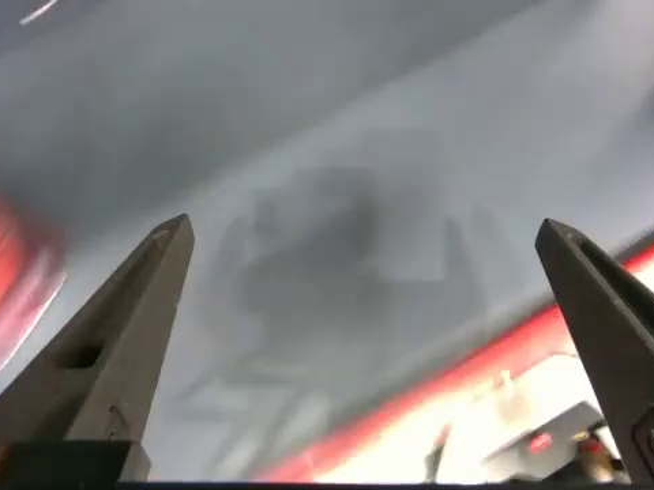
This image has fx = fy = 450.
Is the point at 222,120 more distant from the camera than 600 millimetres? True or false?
False
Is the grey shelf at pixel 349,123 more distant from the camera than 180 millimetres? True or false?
True
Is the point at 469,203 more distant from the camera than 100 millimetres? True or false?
True
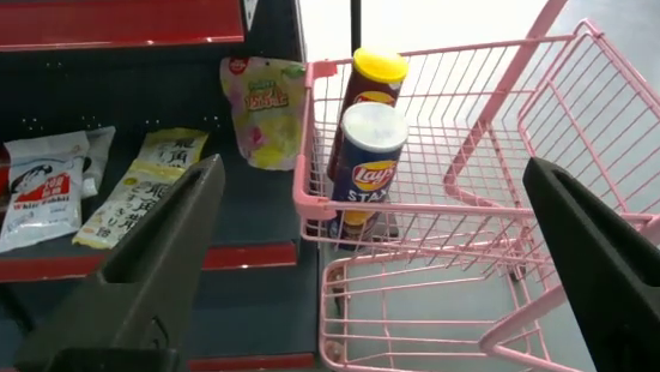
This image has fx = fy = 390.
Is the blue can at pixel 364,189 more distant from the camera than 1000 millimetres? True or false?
False
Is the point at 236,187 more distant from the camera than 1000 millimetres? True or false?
False
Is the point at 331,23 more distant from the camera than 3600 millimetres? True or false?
False
